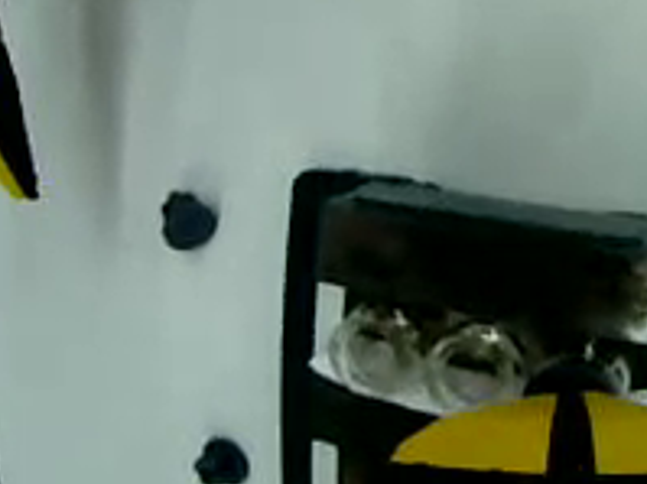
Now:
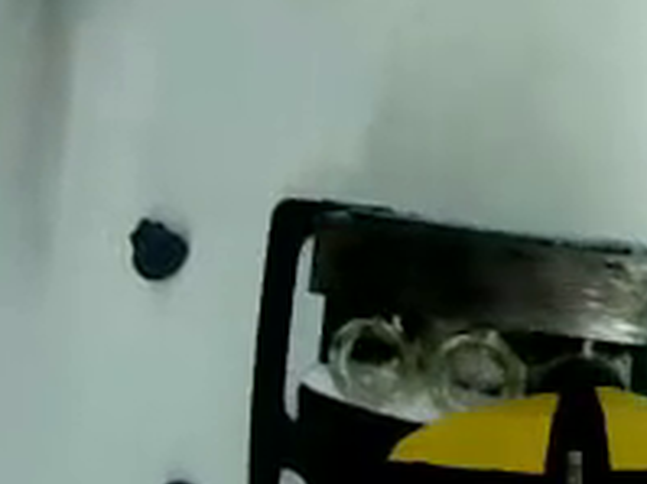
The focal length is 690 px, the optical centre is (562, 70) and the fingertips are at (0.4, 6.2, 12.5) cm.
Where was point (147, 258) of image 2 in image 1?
[178, 229]
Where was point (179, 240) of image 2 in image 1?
[208, 212]
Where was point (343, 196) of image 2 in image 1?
[362, 166]
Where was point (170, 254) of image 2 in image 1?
[200, 225]
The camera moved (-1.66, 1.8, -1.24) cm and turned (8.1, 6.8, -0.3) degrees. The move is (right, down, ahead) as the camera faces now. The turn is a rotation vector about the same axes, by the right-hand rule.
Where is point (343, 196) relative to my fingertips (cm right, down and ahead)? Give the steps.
Match in image 1: (362, 166)
Lens distortion: small
With the camera's turn undone = (362, 166) rotated by (-8.1, -6.8, 0.3) degrees = (261, 273)
Parallax in x = 261 - 343 = -82 px
Pixels from centre = 261 - 562 = -301 px
Depth = (focal length * move right - pixels from centre * move ahead) / parallax = (690 * (-1.66) - (-301) * (-1.24)) / (-82) = (-1145.4 - 373.24) / (-82) = -1518.64 / (-82) = 18.5 cm
Right of the camera ≈ -6.2 cm
Down from the camera ≈ 3.6 cm
Offset = (right, down, depth) - fingertips = (-6.2, 3.6, 18.5) - (0.4, 6.2, 12.5) = (-6.6, -2.6, 6.0) cm
Between the fingers? no
